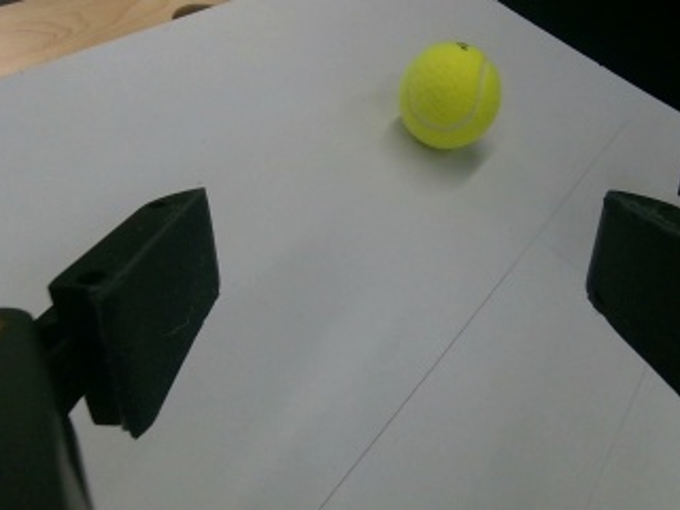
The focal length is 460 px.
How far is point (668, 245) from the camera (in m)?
0.079
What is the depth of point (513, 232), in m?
0.296
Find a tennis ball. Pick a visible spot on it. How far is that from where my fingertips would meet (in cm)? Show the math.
Where the fingertips would meet: at (394, 235), depth ≈ 10.8 cm
Tennis ball: at (451, 94), depth ≈ 27.6 cm
Ahead = object depth - fingertip depth = 27.6 - 10.8 = 16.8 cm
Right of the fingertips ≈ 4.2 cm
Down from the fingertips ≈ -9.2 cm
Straight-line distance = √(ahead² + right² + down²) = √(16.8² + 4.2² + (-9.2)²) = 19.6 cm
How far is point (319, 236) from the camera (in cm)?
25.9
